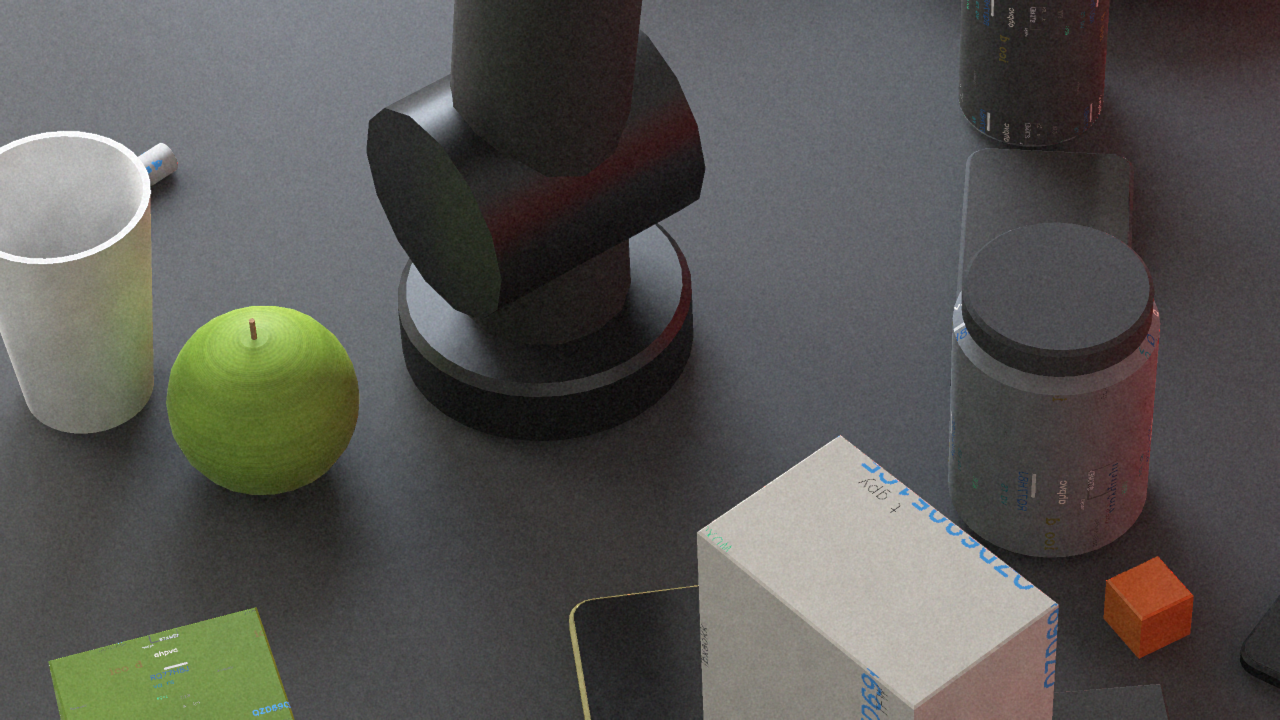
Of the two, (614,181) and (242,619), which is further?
(614,181)

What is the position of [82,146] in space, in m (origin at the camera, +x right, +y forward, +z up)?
(-0.234, 1.727, 0.090)

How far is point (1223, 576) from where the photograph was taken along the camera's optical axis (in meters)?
1.681

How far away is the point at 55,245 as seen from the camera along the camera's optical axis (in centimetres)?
175.9

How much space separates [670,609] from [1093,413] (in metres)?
0.190

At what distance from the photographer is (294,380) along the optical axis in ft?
5.525

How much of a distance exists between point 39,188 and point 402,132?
0.557 feet

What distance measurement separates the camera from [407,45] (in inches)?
75.95

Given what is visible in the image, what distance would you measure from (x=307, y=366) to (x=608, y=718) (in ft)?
0.642

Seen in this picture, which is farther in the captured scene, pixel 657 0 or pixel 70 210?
pixel 657 0

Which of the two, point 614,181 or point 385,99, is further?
point 385,99

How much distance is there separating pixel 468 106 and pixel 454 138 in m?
0.014

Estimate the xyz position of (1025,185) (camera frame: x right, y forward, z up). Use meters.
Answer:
(0.172, 1.836, 0.078)

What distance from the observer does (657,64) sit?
1.689 metres

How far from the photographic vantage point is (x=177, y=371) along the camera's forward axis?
170.1cm

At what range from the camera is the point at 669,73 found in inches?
66.50

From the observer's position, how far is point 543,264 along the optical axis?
66.06 inches
